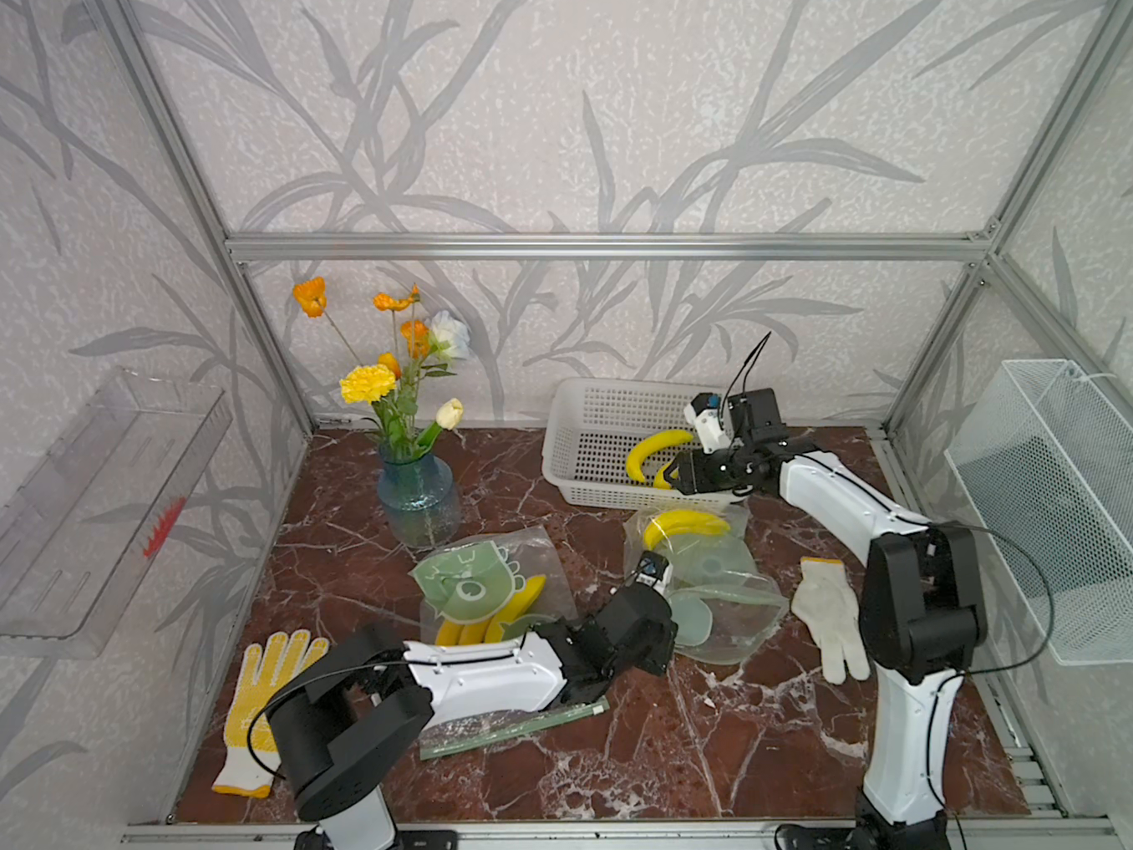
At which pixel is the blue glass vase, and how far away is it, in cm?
(419, 497), 97.1 cm
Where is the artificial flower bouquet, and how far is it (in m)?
(402, 437), 0.956 m
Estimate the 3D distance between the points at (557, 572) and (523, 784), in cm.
32.0
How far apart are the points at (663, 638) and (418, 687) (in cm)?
37.5
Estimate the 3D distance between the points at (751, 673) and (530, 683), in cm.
46.7
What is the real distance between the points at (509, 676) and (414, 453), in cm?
47.7
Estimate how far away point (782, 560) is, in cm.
103.3
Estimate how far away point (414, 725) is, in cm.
45.1
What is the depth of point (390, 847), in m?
0.639
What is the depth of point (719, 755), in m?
0.835
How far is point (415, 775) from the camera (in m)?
0.822
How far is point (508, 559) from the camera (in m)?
0.987
